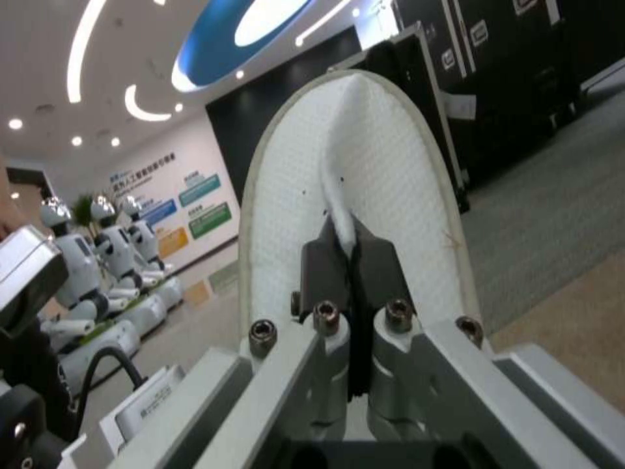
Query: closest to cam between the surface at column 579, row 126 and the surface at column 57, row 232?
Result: The surface at column 579, row 126.
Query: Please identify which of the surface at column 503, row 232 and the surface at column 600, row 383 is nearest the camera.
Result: The surface at column 600, row 383 is nearer the lens.
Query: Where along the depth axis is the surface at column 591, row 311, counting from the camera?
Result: It's about 0.65 m away.
